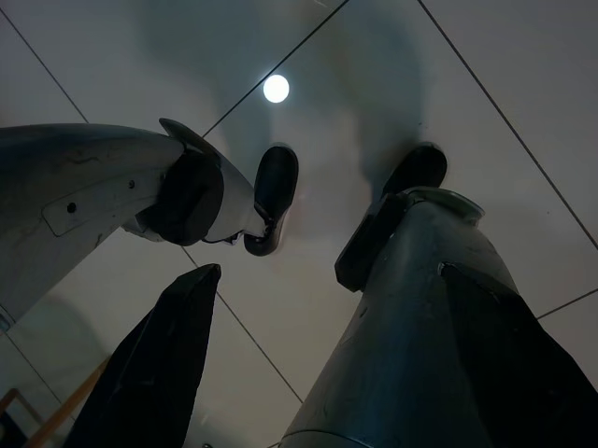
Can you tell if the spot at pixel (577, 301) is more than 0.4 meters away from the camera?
yes
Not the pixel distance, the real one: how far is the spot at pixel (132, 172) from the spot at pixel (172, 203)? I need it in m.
0.056 meters
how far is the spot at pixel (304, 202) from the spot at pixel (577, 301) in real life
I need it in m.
0.468 meters
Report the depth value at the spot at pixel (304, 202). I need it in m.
0.658 meters
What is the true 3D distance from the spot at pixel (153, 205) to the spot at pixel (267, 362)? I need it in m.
0.585 meters
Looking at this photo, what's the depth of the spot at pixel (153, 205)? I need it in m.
0.271 meters
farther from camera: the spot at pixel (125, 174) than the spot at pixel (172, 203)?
no
